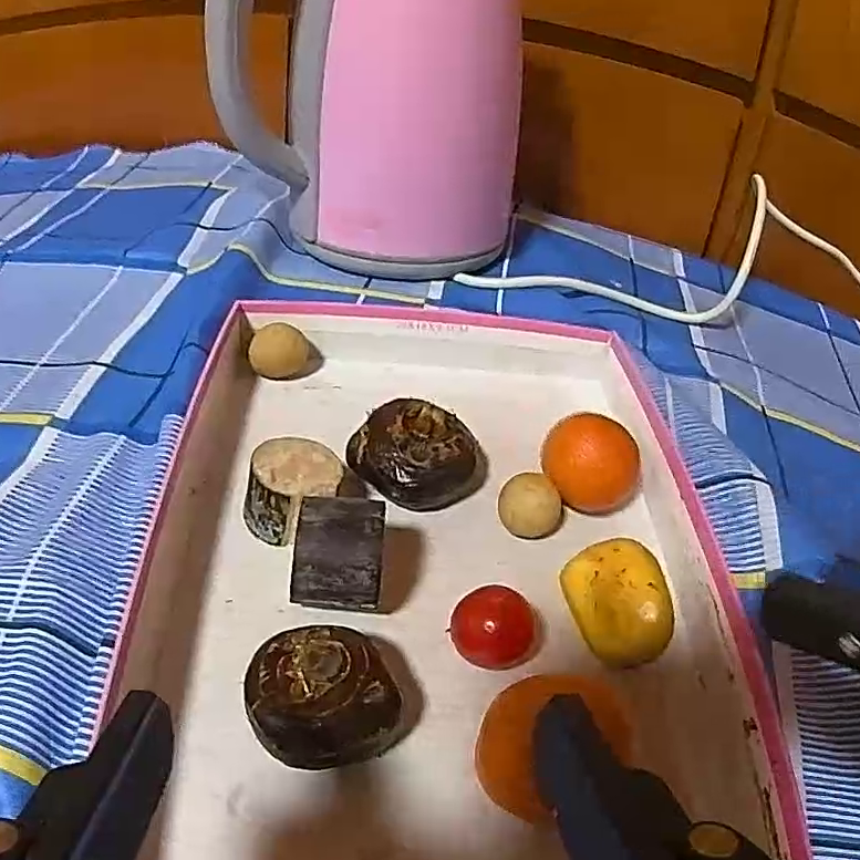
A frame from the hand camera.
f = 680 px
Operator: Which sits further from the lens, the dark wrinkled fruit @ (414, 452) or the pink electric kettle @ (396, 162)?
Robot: The pink electric kettle lies farther out.
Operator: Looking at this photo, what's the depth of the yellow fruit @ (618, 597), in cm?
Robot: Roughly 21.0 centimetres from the viewpoint.
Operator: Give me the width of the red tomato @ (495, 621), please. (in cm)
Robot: Roughly 2.7 centimetres.
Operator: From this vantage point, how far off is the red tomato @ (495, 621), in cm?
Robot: The red tomato @ (495, 621) sits about 19.9 centimetres away.
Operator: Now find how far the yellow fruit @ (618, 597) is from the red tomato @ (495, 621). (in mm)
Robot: My estimate is 45 millimetres.
